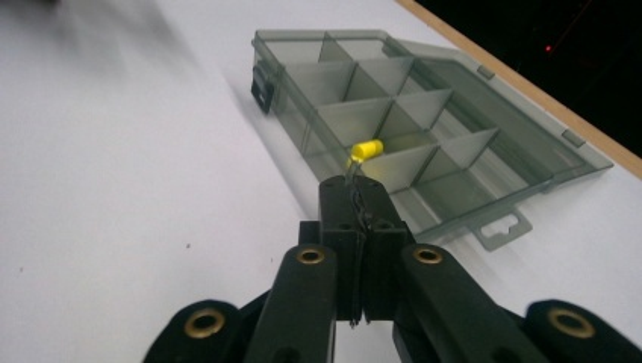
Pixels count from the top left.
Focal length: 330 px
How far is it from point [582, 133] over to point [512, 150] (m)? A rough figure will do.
0.25 m.
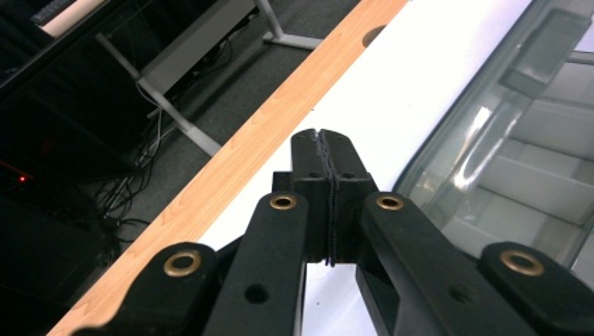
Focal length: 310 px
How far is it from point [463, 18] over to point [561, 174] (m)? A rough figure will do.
0.20 m.
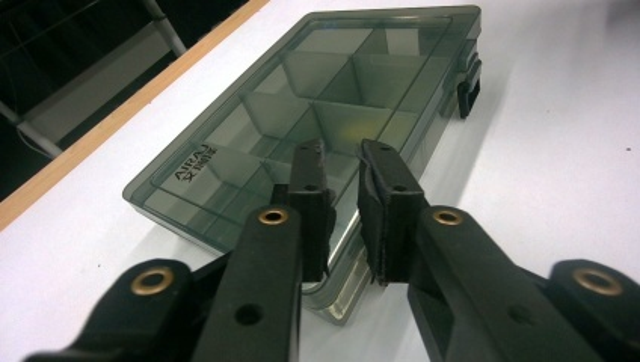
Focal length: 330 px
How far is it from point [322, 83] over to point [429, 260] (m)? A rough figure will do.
0.19 m.
